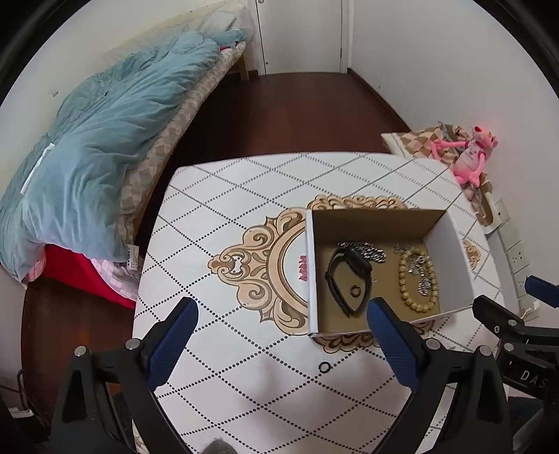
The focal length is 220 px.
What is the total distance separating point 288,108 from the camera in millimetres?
1299

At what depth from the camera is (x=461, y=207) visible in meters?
0.284

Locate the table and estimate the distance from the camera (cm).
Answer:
(216,224), 30.0 cm

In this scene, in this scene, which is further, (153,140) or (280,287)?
(153,140)

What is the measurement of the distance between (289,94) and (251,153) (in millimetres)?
811

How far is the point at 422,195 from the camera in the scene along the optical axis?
0.989 ft

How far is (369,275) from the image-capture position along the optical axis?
0.224 m

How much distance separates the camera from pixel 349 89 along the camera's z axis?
1473 millimetres

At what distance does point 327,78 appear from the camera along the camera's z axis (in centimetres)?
163.4

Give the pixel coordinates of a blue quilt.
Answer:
(90, 140)

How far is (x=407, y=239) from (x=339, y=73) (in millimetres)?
2308

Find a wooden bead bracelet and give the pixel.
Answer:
[418,275]

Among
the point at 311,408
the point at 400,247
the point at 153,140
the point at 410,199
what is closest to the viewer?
the point at 311,408

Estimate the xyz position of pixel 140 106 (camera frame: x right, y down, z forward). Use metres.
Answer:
(-0.350, -0.327, 0.374)

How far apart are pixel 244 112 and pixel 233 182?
1.252 m

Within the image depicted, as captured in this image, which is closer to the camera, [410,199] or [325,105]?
[410,199]

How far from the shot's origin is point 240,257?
0.272 m

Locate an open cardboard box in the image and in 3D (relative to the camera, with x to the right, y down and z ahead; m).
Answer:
[451,240], at (0.202, 0.004, 0.195)

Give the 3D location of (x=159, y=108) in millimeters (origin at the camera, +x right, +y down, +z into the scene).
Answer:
(-322, -342, 423)

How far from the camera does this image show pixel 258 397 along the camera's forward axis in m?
0.185

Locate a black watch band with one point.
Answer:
(348, 275)

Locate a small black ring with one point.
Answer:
[324, 366]

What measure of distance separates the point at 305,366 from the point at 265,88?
6.431 ft
